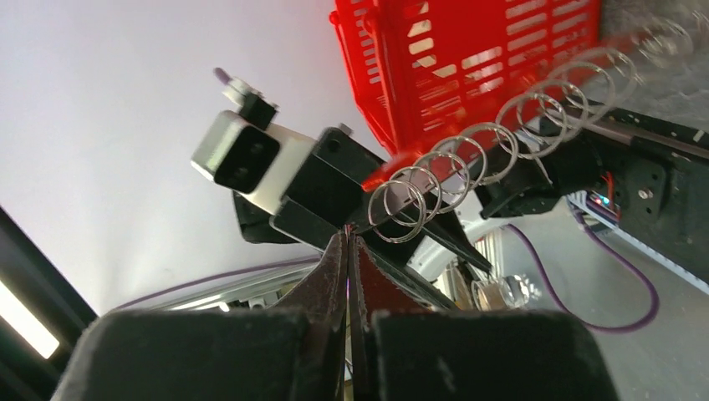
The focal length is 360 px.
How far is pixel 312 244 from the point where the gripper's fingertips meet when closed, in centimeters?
7.5

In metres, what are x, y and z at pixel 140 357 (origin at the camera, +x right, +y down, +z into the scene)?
(-0.019, 0.014, 0.032)

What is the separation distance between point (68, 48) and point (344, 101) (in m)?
0.445

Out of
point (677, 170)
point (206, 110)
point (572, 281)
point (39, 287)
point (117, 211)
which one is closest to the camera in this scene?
point (677, 170)

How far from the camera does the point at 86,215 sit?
68.2cm

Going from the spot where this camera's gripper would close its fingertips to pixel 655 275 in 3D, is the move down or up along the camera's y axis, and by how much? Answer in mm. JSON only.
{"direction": "down", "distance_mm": 65}

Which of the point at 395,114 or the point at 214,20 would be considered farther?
the point at 214,20

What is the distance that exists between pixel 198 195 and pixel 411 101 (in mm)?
514

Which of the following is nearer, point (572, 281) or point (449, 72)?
point (449, 72)

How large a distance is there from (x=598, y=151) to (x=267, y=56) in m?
0.509

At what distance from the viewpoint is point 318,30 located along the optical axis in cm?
60.4

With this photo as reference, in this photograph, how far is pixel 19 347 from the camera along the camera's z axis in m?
1.574

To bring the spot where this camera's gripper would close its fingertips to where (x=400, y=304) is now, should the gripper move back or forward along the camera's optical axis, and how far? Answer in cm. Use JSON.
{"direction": "back", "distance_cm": 6.9}

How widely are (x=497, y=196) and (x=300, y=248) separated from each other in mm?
499

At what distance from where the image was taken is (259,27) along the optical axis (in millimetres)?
588

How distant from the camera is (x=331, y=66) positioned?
24.97 inches

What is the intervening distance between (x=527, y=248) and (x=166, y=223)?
27.82 inches

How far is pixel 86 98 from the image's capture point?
59.2 cm

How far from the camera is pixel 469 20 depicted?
0.327 metres

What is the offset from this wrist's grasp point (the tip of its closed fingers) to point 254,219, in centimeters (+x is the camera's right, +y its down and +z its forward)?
(-8.2, -0.2, 15.8)

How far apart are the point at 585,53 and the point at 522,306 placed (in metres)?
0.557

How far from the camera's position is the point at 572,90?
44.2cm

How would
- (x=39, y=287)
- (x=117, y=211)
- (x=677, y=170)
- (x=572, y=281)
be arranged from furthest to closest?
(x=39, y=287) → (x=117, y=211) → (x=572, y=281) → (x=677, y=170)

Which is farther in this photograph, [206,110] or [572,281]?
[206,110]

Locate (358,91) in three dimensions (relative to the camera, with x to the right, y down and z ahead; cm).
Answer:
(0.9, -18.9, 61.8)

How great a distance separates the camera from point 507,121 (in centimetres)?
39.0

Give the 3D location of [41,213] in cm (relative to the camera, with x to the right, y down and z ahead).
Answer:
(-58.1, 2.3, 66.5)
